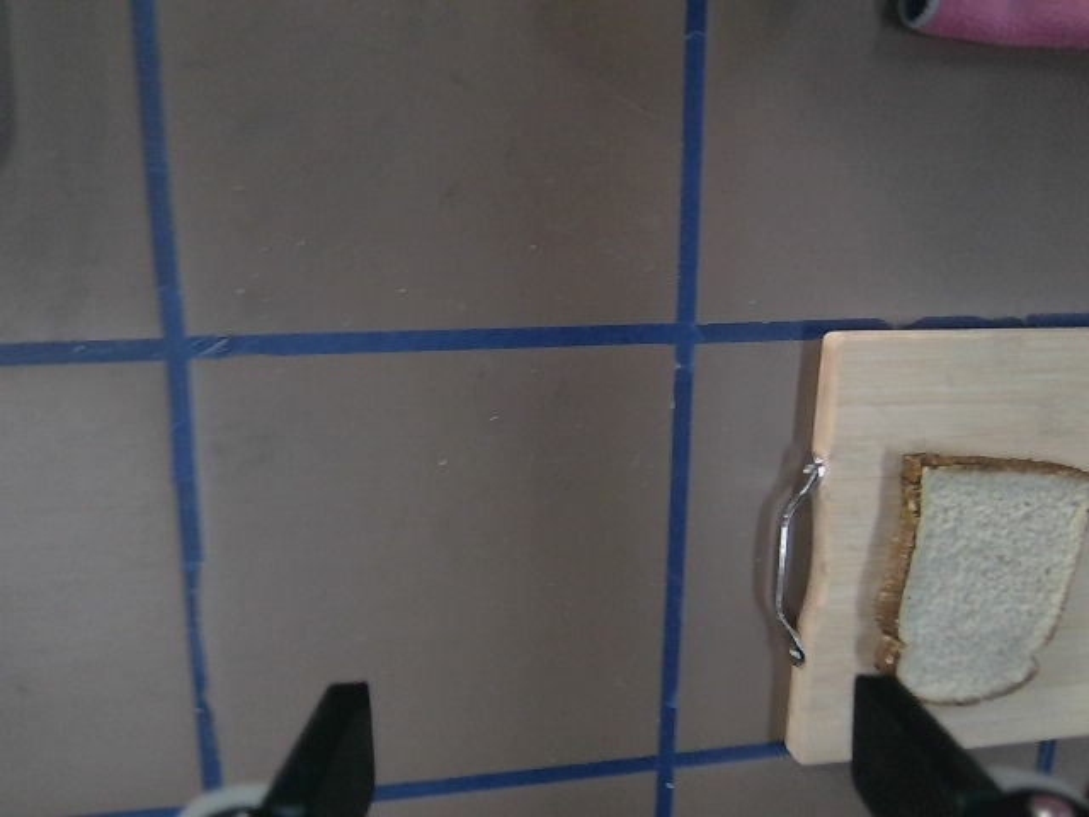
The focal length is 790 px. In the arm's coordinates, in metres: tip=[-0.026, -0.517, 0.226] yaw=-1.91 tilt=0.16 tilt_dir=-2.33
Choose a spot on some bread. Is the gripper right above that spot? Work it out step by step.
Bread: at (992, 528)
Where the gripper would land: (504, 455)
Offset right in the picture ≈ 0.255 m
Offset up in the picture ≈ -0.049 m
Picture right, in the arm's axes = (cos(yaw), sin(yaw)) = (cos(-1.91), sin(-1.91)) = (-0.333, -0.943)
Picture up, in the arm's axes = (-sin(yaw), cos(yaw)) = (0.943, -0.333)
Move = offset right * picture right + offset up * picture up = 0.255 * (-0.333, -0.943) + (-0.049) * (0.943, -0.333) = (-0.131, -0.224) m
Goal = tip + move = (-0.026, -0.517) + (-0.131, -0.224) = (-0.157, -0.741) m
Length of the move = sqrt((-0.131)^2 + (-0.224)^2) = 0.259 m
Lined up (within 0.02 m)? 0.259 >= 0.02, so no
